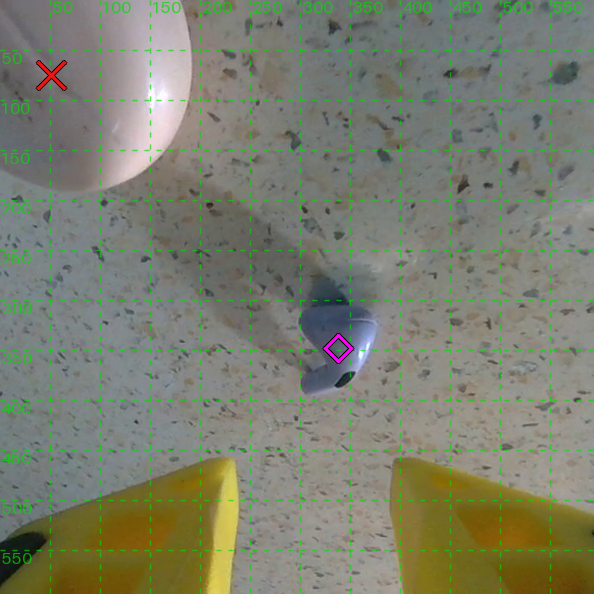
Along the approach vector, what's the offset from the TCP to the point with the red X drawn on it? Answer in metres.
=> Approx. 0.011 m.
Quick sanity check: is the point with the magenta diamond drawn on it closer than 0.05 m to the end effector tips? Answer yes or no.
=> yes
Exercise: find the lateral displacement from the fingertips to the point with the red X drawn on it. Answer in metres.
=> Around 0.040 m left.
